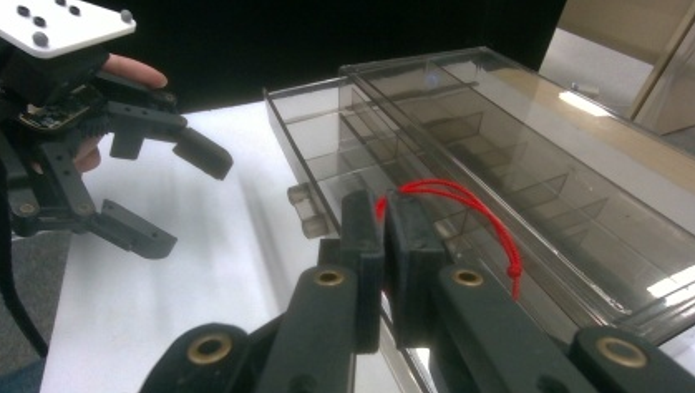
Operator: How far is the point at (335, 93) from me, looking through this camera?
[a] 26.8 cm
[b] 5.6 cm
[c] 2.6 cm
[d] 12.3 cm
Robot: [a]
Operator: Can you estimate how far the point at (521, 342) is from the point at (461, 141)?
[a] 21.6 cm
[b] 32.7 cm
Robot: [a]
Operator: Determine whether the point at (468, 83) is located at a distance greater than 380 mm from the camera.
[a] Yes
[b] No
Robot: [b]
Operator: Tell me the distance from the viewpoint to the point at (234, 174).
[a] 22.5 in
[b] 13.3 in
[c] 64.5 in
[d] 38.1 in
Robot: [b]
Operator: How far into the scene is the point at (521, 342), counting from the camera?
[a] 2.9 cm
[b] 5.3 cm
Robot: [b]
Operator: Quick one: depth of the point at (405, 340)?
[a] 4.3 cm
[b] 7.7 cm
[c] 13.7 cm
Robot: [b]
